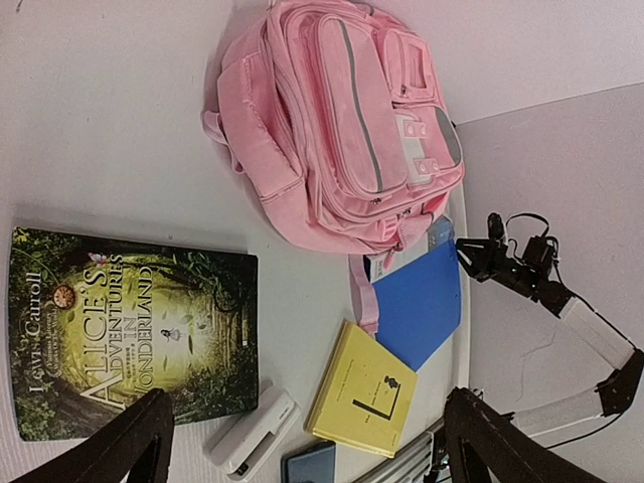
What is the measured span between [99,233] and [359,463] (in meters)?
0.450

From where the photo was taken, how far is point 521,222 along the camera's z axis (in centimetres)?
76.6

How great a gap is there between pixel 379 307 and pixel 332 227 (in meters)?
0.187

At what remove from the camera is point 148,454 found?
0.076 meters

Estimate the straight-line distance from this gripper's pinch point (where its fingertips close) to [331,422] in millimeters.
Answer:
326

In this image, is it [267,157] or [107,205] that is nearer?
[107,205]

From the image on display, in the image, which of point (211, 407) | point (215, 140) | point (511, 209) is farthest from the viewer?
point (511, 209)

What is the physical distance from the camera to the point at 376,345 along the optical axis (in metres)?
0.455

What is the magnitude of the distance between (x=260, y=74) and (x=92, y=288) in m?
0.233

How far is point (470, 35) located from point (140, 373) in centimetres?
72.8

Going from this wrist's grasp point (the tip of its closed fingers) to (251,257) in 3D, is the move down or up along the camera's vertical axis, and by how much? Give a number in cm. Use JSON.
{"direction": "up", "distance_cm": 3.1}

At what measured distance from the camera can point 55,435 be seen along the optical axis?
168mm

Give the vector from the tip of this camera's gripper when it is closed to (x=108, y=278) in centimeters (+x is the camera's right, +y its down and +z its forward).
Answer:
(-15.1, -2.0, 12.6)

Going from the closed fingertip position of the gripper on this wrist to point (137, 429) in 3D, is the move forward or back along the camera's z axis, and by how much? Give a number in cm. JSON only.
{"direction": "back", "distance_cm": 2.6}

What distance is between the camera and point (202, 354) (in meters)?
0.269

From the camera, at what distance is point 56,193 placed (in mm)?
206

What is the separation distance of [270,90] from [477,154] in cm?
76.8

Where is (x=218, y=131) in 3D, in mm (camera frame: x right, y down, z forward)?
(-92, -102, 316)

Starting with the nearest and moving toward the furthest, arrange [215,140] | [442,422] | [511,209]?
[215,140]
[442,422]
[511,209]

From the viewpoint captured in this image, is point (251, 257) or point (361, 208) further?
point (361, 208)

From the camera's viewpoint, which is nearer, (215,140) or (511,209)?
(215,140)

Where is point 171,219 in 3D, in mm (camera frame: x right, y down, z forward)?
(-122, -13, 278)

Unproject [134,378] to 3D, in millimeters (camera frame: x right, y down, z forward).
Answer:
(-137, 110, 222)

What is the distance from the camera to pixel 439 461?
0.580 meters

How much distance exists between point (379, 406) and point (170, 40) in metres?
0.526

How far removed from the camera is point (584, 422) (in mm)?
490

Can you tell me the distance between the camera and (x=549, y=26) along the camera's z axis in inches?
18.21
